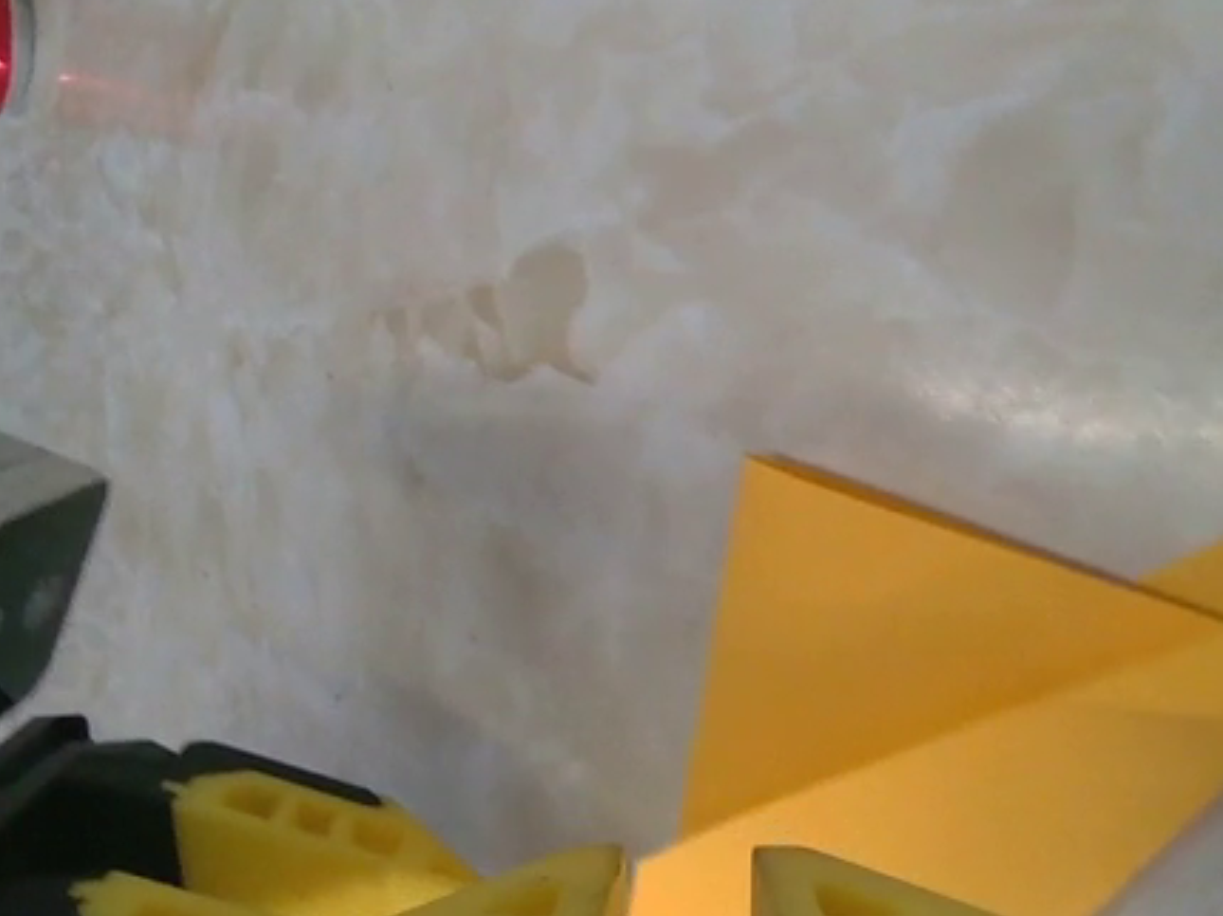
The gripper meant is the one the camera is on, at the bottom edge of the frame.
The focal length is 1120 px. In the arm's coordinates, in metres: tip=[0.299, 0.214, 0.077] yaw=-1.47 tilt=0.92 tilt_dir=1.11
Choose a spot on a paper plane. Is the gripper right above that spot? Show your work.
Paper plane: at (968, 667)
Spot straight below the gripper: (1086, 758)
Error right in the image: about -0.016 m
Error up in the image: about 0.010 m
Image right, in the arm's axes = (cos(yaw), sin(yaw)) = (cos(-1.47), sin(-1.47)) = (0.101, -0.995)
Image up, in the arm's axes = (-sin(yaw), cos(yaw)) = (0.995, 0.101)
Move = error right * image right + error up * image up = -0.016 * (0.101, -0.995) + 0.010 * (0.995, 0.101) = (0.008, 0.017) m
New position = tip + move = (0.299, 0.214) + (0.008, 0.017) = (0.307, 0.231) m
Distance to move = sqrt(0.008^2 + 0.017^2) = 0.019 m
Lined up (within 0.02 m)? 0.019 < 0.02, so yes
